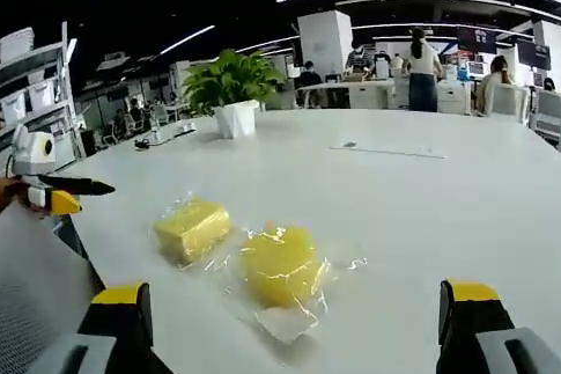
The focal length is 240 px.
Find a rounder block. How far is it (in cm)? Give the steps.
Pixel: (280, 266)
Edges: (246, 283), (316, 253)
Span in the image = sqrt((316 - 246)^2 + (283 - 253)^2) = 76 px
Physical span: about 7.2 cm
Depth = focal length * physical span / span in the image = 240 * 7.2 / 76 = 22.7 cm
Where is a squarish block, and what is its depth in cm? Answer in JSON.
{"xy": [192, 228], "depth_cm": 28.8}
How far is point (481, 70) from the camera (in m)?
2.18
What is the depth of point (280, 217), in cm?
36.0
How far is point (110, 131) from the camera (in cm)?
441.1
